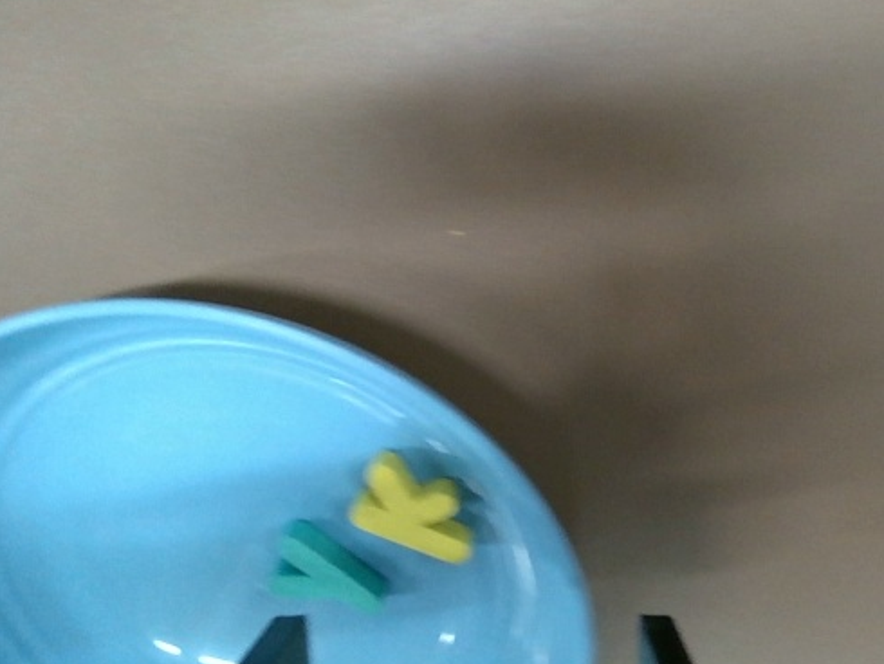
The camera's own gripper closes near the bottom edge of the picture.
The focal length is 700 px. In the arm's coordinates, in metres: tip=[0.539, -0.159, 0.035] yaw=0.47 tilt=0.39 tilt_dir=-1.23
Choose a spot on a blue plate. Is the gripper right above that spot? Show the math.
Blue plate: pixel (98, 477)
Where the gripper would land: (485, 556)
Error right in the picture ≈ -0.105 m
Error up in the picture ≈ 0.022 m
Picture right, in the arm's axes = (cos(yaw), sin(yaw)) = (cos(0.47), sin(0.47)) = (0.892, 0.453)
Picture up, in the arm's axes = (-sin(yaw), cos(yaw)) = (-0.453, 0.892)
Move = error right × picture right + error up × picture up = -0.105 × (0.892, 0.453) + 0.022 × (-0.453, 0.892) = (-0.104, -0.028) m
New position = tip + move = (0.539, -0.159) + (-0.104, -0.028) = (0.435, -0.187) m
Length of the move = √((-0.104)² + (-0.028)²) = 0.108 m
Lined up (within 0.02 m)? 0.108 ≥ 0.02, so no
